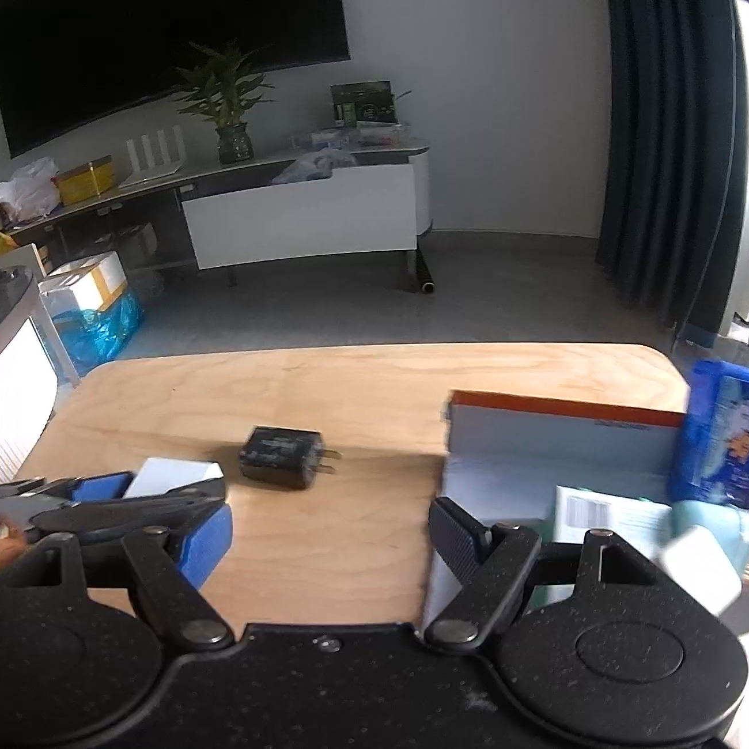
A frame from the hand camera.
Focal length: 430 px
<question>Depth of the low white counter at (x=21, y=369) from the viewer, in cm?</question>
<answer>53.2 centimetres</answer>
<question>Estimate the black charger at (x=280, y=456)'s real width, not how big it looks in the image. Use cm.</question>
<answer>3.5 centimetres</answer>
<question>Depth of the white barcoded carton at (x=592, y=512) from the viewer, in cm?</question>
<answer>17.5 centimetres</answer>
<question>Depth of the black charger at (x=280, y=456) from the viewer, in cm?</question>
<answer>25.1 centimetres</answer>
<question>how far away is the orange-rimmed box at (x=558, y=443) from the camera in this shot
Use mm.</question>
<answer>226 millimetres</answer>
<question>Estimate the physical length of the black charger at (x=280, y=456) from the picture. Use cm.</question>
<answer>5.0 centimetres</answer>
